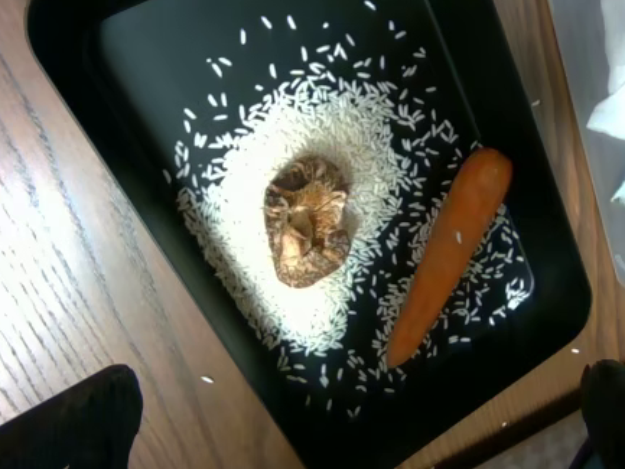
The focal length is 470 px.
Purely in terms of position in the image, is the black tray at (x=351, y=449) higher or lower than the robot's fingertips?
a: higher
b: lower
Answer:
b
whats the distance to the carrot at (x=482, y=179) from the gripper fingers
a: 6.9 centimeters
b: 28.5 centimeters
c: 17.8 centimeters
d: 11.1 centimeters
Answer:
c
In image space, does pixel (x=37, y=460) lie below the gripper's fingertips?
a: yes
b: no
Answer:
a
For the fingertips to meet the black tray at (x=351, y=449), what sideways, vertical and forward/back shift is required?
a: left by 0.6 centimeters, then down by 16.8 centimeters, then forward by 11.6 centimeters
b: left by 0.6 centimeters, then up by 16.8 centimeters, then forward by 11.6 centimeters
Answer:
a
